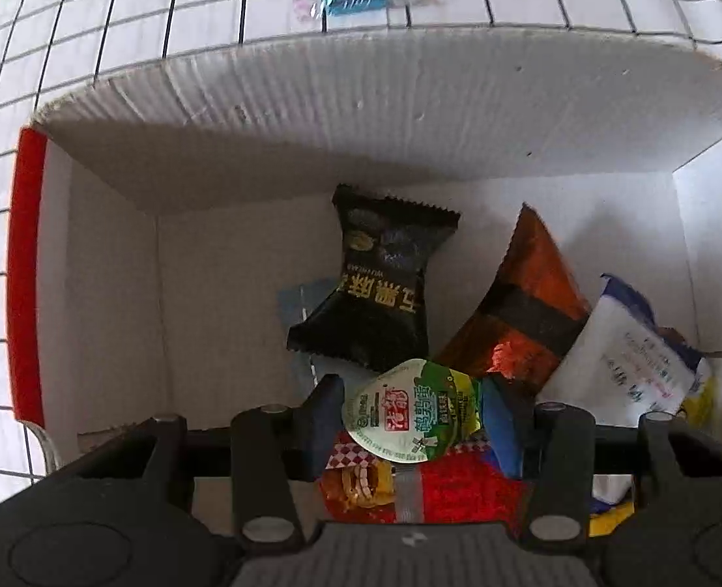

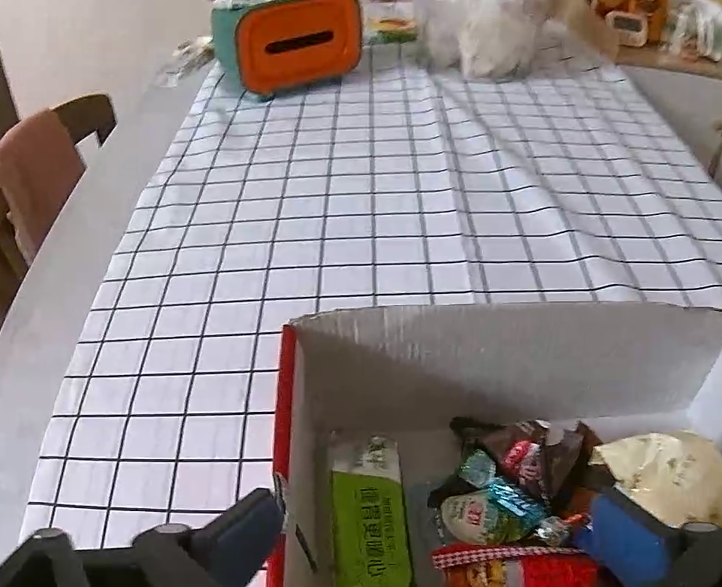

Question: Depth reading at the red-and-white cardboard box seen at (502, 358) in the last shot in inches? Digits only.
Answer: 13.1

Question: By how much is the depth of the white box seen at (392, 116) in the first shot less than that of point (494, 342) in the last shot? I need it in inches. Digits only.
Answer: 6.3

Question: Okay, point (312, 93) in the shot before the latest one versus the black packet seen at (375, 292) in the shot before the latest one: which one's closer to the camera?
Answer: point (312, 93) in the shot before the latest one

